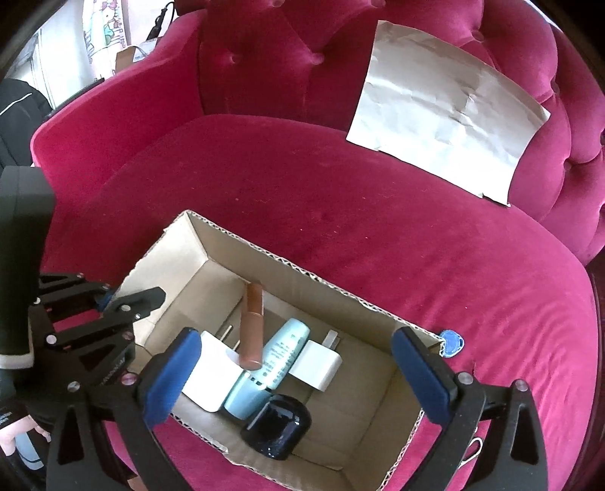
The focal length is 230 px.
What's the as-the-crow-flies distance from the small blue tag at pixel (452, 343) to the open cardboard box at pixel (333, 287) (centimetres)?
14.1 cm
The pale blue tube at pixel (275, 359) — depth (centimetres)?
15.2 cm
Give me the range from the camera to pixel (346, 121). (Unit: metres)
0.362 m
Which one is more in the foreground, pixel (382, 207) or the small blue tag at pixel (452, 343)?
the small blue tag at pixel (452, 343)
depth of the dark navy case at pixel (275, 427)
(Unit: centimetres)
11.6 cm
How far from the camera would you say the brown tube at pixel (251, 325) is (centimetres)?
15.4 cm
